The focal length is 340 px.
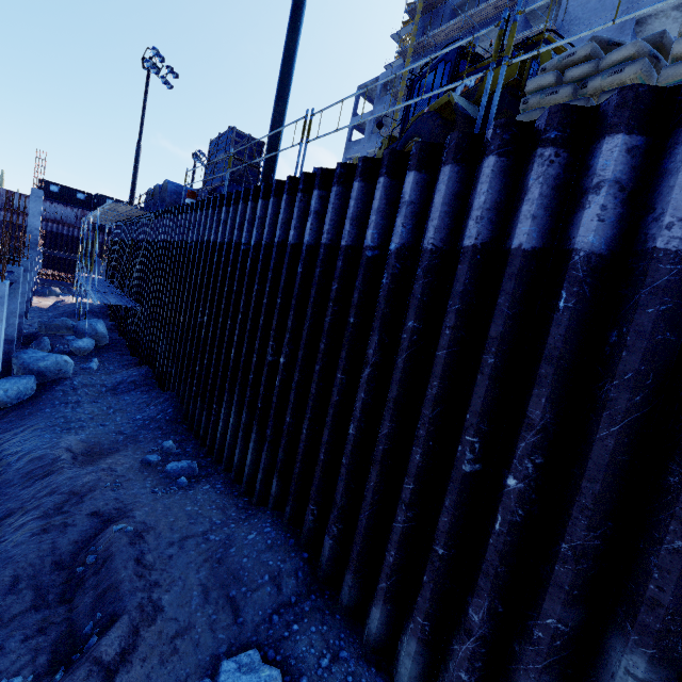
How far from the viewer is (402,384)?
3.98 meters

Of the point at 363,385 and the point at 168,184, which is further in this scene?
the point at 168,184

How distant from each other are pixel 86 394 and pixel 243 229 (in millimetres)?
7762

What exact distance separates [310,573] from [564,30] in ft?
122

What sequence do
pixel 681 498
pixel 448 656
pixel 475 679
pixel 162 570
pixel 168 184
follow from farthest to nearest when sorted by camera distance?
pixel 168 184 > pixel 162 570 > pixel 448 656 > pixel 475 679 > pixel 681 498

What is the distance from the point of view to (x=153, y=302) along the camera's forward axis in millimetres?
13383

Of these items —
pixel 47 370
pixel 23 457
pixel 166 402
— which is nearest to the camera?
pixel 23 457

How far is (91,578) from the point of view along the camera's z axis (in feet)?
15.1

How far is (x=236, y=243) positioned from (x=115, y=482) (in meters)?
5.49

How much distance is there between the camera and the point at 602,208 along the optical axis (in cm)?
264

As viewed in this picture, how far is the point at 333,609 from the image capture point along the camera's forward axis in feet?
14.4

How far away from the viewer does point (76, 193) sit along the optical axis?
47031mm

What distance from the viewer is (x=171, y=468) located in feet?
23.3

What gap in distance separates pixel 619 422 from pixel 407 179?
3271 mm

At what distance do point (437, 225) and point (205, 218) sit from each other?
7988 millimetres

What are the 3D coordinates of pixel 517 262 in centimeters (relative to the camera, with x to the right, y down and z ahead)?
(159, -71, 308)

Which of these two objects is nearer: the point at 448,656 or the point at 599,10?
the point at 448,656

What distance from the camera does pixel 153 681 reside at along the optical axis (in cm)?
338

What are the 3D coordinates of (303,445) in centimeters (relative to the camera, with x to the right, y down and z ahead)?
(-59, 162, 528)

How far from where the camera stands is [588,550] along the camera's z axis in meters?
2.56

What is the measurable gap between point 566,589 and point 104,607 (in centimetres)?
504

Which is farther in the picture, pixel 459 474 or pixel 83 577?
pixel 83 577

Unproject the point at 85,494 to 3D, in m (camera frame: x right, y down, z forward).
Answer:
(-4.65, 2.81, 6.21)
